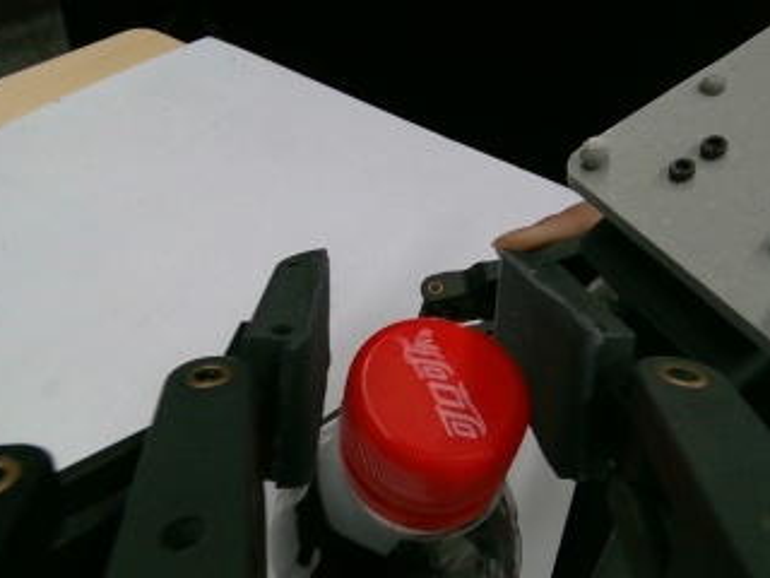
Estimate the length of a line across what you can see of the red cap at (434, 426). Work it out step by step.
Actual size ≈ 2.9 cm
Opposite edges: (346, 397), (517, 454)
Apparent size = √((517 − 346)² + (454 − 397)²) = 180 px
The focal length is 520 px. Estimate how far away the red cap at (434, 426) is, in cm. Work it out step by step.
Depth = focal length × actual size / apparent size = 520 × 2.9 / 180 = 8.4 cm
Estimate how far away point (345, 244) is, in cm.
39.0
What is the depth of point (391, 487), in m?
0.08
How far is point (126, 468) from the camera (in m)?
0.07
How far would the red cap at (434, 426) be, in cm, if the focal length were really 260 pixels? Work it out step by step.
Depth = focal length × actual size / apparent size = 260 × 2.9 / 180 = 4.2 cm
